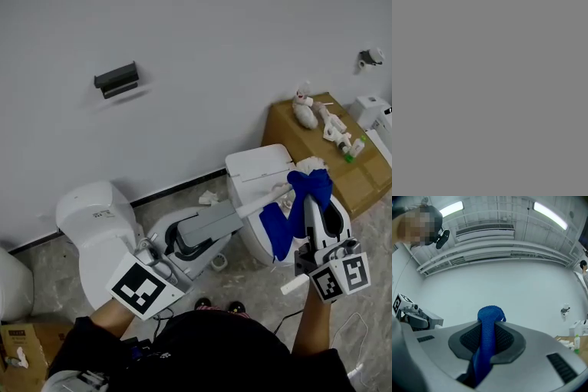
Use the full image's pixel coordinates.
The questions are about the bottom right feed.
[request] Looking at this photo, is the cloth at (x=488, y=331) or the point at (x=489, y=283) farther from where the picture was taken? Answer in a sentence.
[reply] The point at (x=489, y=283) is further away.
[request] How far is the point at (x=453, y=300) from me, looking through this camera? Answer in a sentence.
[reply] It's about 1008 mm away.
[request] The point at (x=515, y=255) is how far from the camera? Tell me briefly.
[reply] Maybe 1396 mm.
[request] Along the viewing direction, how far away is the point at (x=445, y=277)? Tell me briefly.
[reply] 1349 mm, roughly.
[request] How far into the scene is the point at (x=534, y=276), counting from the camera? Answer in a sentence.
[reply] The depth is 1105 mm.
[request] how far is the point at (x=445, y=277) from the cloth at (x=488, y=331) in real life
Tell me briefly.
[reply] ~1839 mm
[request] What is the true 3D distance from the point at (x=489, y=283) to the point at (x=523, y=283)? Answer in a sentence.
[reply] My estimate is 664 mm.
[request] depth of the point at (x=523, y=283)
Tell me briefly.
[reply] Depth: 1043 mm.
